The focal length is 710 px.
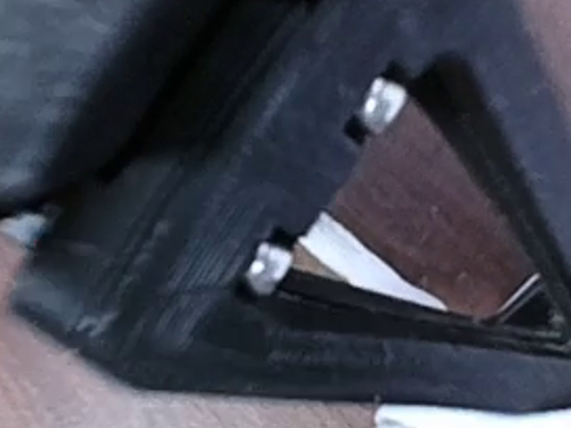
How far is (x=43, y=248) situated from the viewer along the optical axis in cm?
7.1

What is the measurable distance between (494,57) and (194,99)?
33mm

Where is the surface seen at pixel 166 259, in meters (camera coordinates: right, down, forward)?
(-0.012, 0.004, 0.071)

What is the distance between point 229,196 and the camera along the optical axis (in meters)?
0.071

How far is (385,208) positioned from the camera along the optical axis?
19.9 centimetres

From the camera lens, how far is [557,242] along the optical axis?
0.086m

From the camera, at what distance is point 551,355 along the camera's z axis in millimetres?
91

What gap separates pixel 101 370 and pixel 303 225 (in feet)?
0.087

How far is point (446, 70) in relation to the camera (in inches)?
3.05

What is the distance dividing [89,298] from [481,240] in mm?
138

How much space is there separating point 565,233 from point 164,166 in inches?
1.97

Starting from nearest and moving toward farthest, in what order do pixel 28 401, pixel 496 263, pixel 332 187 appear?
1. pixel 332 187
2. pixel 496 263
3. pixel 28 401

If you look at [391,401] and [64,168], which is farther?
[391,401]

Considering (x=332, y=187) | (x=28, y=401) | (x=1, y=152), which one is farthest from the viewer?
(x=28, y=401)

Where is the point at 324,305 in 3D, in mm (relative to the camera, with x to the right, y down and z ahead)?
(5, 11, 83)

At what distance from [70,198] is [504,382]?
59 millimetres

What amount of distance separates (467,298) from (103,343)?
0.423 feet

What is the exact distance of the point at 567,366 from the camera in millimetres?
91

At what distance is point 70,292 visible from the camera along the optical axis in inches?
2.79

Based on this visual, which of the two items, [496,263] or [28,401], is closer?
[496,263]

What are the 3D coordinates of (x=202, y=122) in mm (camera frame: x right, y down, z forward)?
(-8, -9, 69)

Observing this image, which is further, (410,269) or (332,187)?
(410,269)

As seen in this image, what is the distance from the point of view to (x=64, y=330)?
7.2cm
